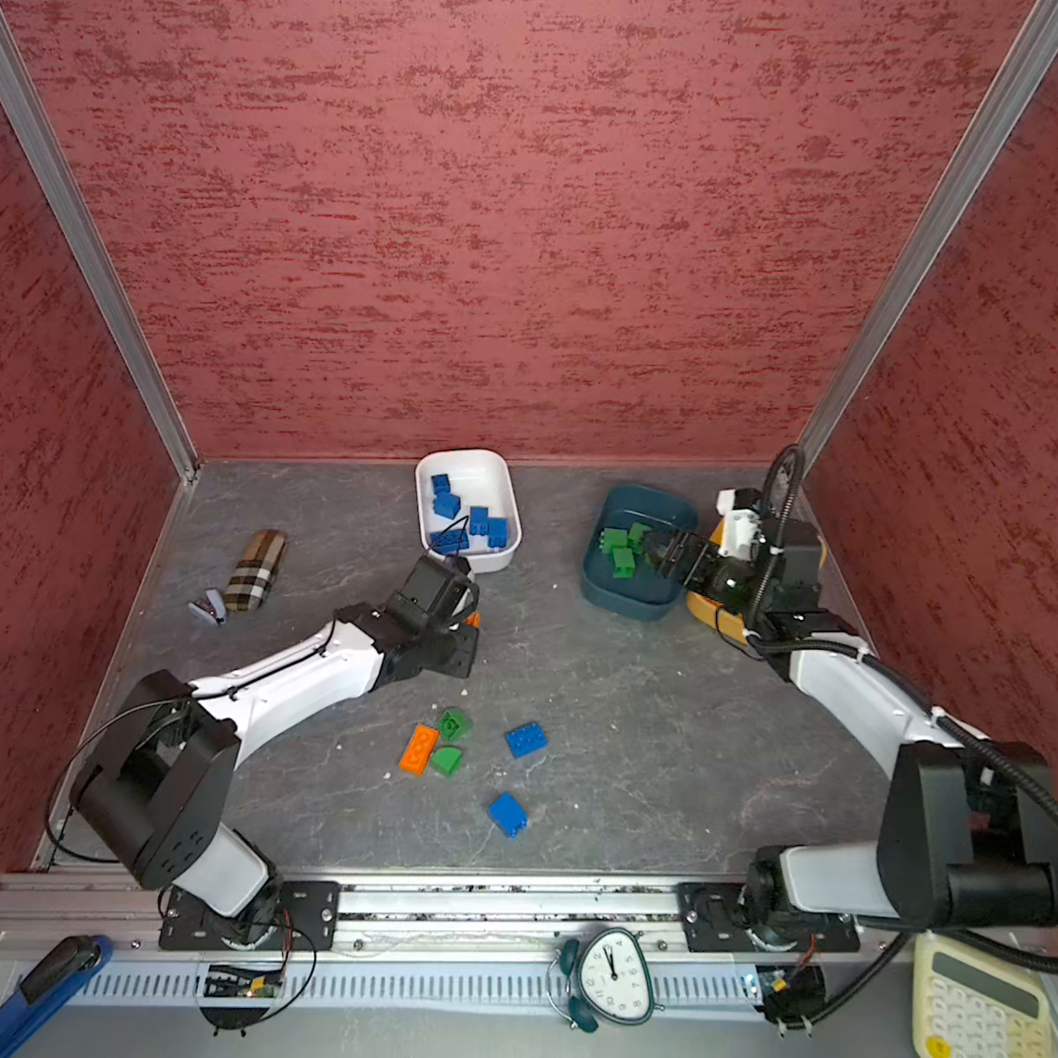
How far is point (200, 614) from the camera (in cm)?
100.9
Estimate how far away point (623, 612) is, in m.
1.022
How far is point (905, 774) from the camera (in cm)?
45.8
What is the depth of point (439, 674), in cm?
79.2
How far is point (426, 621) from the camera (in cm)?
68.3
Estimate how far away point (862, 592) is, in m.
1.082
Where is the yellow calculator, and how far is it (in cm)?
(968, 1003), 68.8 cm
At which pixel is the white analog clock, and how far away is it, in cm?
(603, 975), 69.1 cm
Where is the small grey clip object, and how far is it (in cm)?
(211, 610), 100.9 cm
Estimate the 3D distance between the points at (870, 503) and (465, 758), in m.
0.784
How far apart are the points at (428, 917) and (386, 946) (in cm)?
5.8
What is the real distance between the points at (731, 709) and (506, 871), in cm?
39.8
